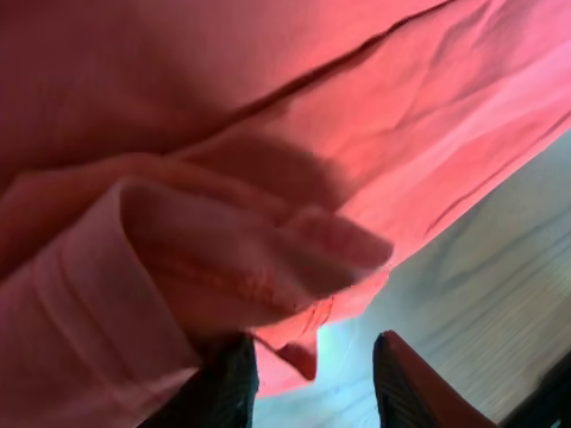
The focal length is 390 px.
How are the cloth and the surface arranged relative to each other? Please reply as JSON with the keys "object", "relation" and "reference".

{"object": "cloth", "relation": "on", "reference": "surface"}

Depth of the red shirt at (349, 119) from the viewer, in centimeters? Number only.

11.7

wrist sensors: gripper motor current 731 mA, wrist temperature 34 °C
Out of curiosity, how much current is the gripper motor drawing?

731 mA

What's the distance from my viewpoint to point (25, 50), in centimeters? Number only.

9.4

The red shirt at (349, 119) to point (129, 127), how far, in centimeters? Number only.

6.2

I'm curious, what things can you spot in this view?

I can see a large piece of red fabric, a pale grey surface, and dark gripper fingers at the bottom edge.

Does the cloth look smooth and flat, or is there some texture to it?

It looks creased and rumpled, with folds running across it.

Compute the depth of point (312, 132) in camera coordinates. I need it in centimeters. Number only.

11.4

